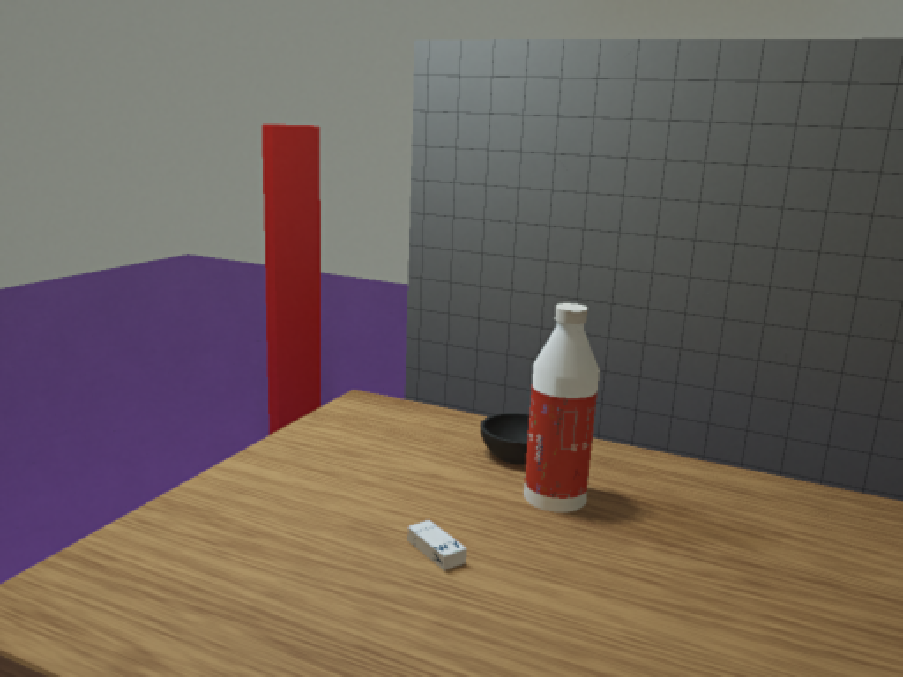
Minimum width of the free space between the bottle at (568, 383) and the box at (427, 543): 5 inches
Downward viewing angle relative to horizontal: 16°
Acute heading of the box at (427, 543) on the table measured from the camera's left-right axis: 54°
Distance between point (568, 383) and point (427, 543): 8 inches
